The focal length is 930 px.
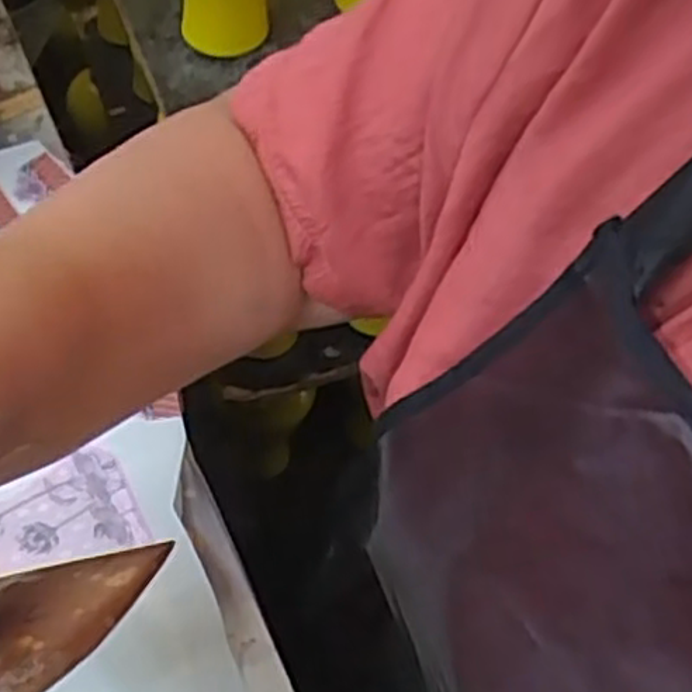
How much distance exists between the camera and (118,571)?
7.66 inches

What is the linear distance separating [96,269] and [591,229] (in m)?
0.13

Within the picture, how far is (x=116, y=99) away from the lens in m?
1.20

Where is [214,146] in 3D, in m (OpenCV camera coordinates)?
(-0.047, -0.068, 0.326)

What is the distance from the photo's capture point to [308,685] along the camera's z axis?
1.508ft

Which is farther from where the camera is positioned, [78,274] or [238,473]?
[238,473]

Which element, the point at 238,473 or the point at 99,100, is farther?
the point at 99,100

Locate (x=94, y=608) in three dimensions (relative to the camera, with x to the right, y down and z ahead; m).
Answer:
(-0.052, 0.054, 0.183)

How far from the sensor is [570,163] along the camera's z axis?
0.26 metres

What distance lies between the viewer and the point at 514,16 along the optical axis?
0.26 meters

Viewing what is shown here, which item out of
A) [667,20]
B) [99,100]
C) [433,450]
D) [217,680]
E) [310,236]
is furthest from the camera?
[99,100]

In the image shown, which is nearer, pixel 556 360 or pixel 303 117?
pixel 556 360

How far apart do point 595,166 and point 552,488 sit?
0.270 ft

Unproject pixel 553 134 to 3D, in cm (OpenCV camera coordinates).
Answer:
(5.2, -5.4, 25.9)

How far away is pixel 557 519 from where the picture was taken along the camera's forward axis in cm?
25.1

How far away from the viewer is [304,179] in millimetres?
318

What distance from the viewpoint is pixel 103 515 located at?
0.42 m

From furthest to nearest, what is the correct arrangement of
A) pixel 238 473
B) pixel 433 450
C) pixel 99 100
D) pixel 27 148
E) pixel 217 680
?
pixel 99 100
pixel 238 473
pixel 27 148
pixel 217 680
pixel 433 450

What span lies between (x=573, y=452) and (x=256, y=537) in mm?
821

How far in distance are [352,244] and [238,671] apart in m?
0.19

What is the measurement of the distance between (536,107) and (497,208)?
0.03 metres

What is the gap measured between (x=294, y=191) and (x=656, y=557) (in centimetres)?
16.5

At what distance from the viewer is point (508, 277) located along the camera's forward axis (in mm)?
278
